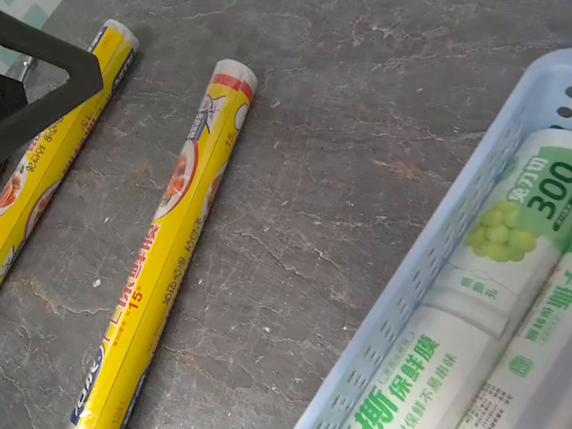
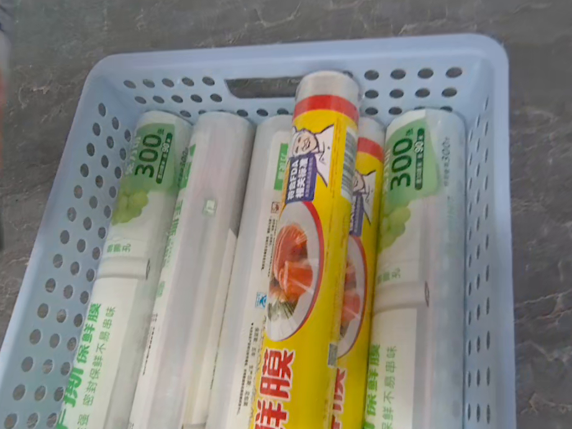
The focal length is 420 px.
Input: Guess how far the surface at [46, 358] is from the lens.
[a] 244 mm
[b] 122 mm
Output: [a] 244 mm
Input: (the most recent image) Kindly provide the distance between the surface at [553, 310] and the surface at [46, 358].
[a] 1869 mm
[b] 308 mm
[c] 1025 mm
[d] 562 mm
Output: [b] 308 mm
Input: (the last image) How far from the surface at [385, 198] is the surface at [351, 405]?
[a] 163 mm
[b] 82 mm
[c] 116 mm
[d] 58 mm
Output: [c] 116 mm
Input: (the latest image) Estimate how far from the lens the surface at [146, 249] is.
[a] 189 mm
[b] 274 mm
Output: [b] 274 mm
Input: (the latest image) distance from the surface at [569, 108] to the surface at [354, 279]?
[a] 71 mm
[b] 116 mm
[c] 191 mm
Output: [c] 191 mm
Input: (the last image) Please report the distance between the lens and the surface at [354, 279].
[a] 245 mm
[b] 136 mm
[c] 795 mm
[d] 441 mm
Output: [a] 245 mm
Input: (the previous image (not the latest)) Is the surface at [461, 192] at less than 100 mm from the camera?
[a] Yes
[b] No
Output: [b] No
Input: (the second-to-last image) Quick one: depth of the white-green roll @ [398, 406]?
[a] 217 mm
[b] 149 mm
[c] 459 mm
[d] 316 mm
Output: [a] 217 mm
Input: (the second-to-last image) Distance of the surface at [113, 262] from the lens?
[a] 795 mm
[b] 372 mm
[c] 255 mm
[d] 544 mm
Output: [b] 372 mm
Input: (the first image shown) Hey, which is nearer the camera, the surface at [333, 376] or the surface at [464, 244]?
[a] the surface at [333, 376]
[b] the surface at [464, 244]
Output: [a] the surface at [333, 376]
